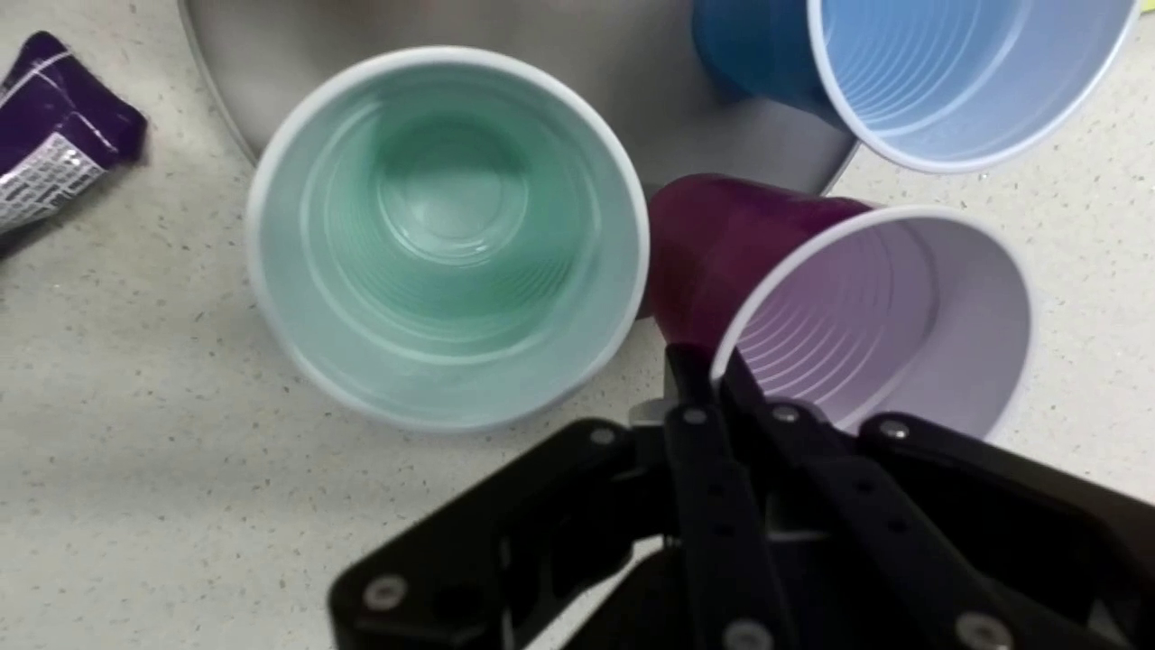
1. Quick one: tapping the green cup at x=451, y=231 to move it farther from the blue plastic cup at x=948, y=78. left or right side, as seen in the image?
right
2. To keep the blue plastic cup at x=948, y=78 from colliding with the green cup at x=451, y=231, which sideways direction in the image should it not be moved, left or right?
left
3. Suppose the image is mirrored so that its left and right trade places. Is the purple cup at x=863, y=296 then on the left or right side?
left
